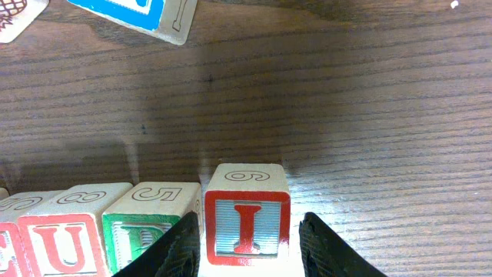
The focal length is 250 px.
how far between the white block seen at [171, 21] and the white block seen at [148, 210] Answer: 7 cm
